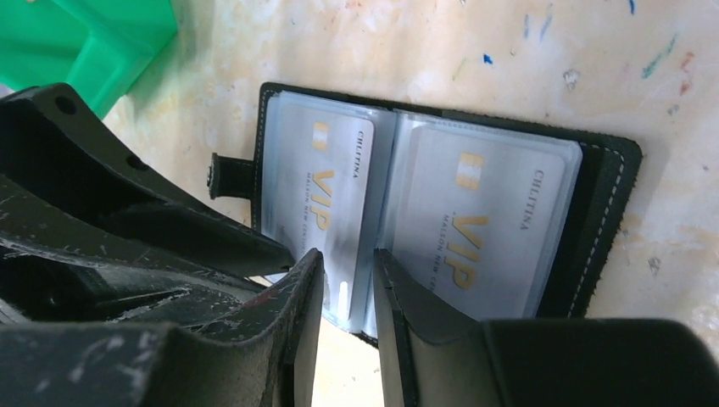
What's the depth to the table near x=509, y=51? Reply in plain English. Looks like 4.5 in.
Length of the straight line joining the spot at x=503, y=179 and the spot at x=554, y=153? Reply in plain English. About 0.6 in, straight-line.
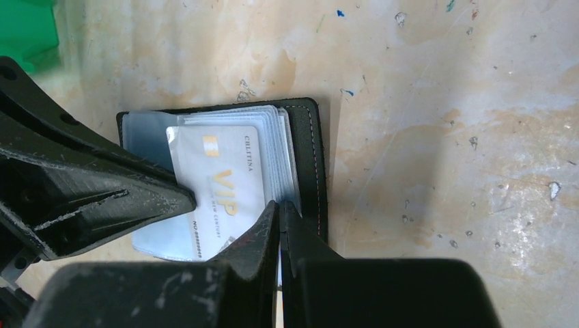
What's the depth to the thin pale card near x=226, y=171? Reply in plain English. Looks like 6.2 in.
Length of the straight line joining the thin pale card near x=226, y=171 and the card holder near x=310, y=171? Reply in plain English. About 1.8 in, straight-line.
